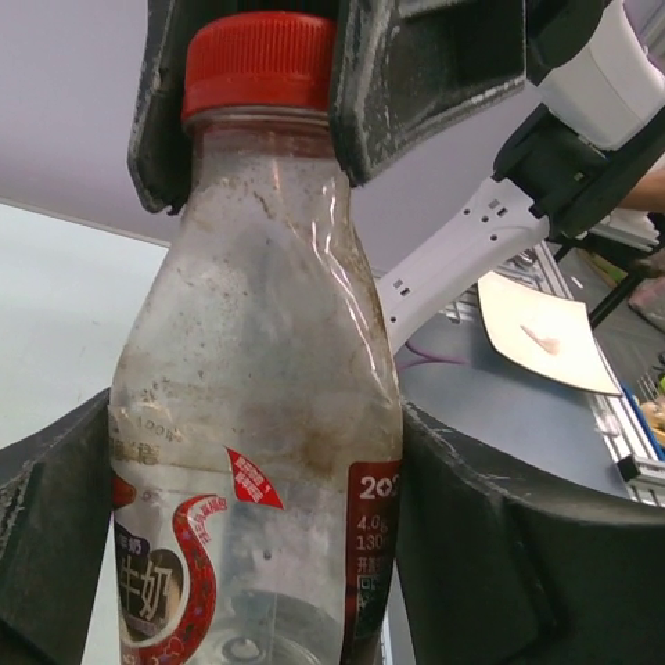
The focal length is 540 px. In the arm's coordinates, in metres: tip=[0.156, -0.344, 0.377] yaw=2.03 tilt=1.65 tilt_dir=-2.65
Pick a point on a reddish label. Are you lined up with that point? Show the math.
Reddish label: at (370, 534)
Spot straight below the gripper: (247, 400)
Gap right in the picture ~ 0.021 m
Gap up in the picture ~ -0.044 m
Picture right, in the arm's axes = (cos(yaw), sin(yaw)) = (cos(2.03), sin(2.03)) = (-0.443, 0.896)
Picture up, in the arm's axes = (-sin(yaw), cos(yaw)) = (-0.896, -0.443)
Move = gap right * picture right + gap up * picture up = 0.021 * (-0.443, 0.896) + (-0.044) * (-0.896, -0.443) = (0.030, 0.038) m
Target = tip + move = (0.156, -0.344) + (0.030, 0.038) = (0.186, -0.306) m
Length of the move = sqrt(0.030**2 + 0.038**2) = 0.048 m
Lined up (within 0.02 m)? 0.048 >= 0.02, so no
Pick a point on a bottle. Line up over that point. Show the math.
Bottle: at (256, 435)
Spot straight below the gripper: (247, 400)
Gap right in the picture ~ -0.005 m
Gap up in the picture ~ -0.031 m
Picture right, in the arm's axes = (cos(yaw), sin(yaw)) = (cos(2.03), sin(2.03)) = (-0.443, 0.896)
Picture up, in the arm's axes = (-sin(yaw), cos(yaw)) = (-0.896, -0.443)
Move = gap right * picture right + gap up * picture up = -0.005 * (-0.443, 0.896) + (-0.031) * (-0.896, -0.443) = (0.030, 0.009) m
Target = tip + move = (0.156, -0.344) + (0.030, 0.009) = (0.186, -0.335) m
Length of the move = sqrt(0.030**2 + 0.009**2) = 0.031 m
Lined up before the move (within 0.02 m)? 0.031 >= 0.02, so no
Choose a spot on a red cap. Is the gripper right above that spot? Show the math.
Red cap: at (254, 58)
Spot straight below the gripper: (247, 400)
Gap right in the picture ~ -0.020 m
Gap up in the picture ~ 0.020 m
Picture right, in the arm's axes = (cos(yaw), sin(yaw)) = (cos(2.03), sin(2.03)) = (-0.443, 0.896)
Picture up, in the arm's axes = (-sin(yaw), cos(yaw)) = (-0.896, -0.443)
Move = gap right * picture right + gap up * picture up = -0.020 * (-0.443, 0.896) + 0.020 * (-0.896, -0.443) = (-0.009, -0.027) m
Target = tip + move = (0.156, -0.344) + (-0.009, -0.027) = (0.147, -0.371) m
Length of the move = sqrt((-0.009)**2 + (-0.027)**2) = 0.028 m
Lined up (within 0.02 m)? 0.028 >= 0.02, so no
